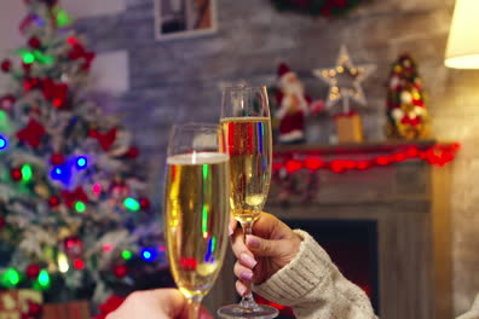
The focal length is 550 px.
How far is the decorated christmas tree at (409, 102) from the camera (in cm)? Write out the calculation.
Opposite edges: (403, 53), (408, 140)
Actual size ≈ 40.3 cm
Size in the image = sqrt((408 - 403)^2 + (140 - 53)^2) = 87 px
Depth = focal length * actual size / size in the image = 550 * 40.3 / 87 = 254.8 cm
